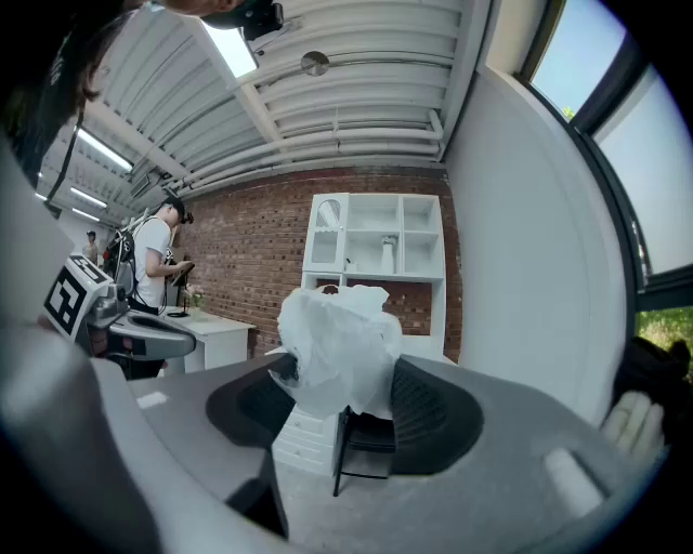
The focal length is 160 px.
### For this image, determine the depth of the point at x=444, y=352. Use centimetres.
117.6

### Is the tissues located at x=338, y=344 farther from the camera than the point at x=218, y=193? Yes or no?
no

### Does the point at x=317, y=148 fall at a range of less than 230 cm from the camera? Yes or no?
yes

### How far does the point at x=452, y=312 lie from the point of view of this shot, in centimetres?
123.0

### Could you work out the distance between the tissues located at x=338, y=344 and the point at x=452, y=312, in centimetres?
150.9

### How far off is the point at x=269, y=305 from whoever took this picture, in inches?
58.9

